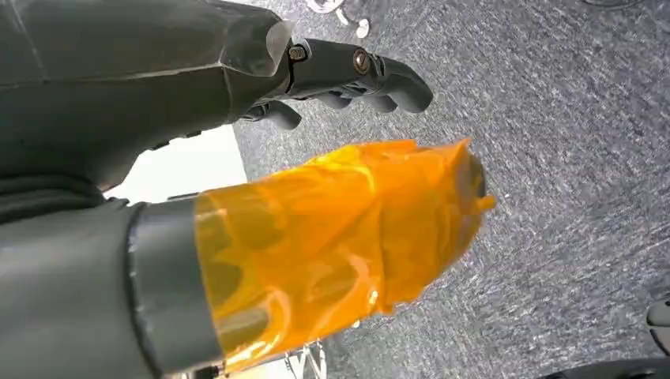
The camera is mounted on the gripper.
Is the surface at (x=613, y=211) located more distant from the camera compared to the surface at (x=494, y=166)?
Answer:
No
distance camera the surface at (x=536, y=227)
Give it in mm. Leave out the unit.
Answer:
565
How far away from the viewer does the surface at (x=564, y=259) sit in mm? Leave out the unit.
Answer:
531
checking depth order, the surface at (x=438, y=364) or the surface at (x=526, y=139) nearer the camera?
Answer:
surface at (x=526, y=139)
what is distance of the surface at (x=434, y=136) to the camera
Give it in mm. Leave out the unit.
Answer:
718
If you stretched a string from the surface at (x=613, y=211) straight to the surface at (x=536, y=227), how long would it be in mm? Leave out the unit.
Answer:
113
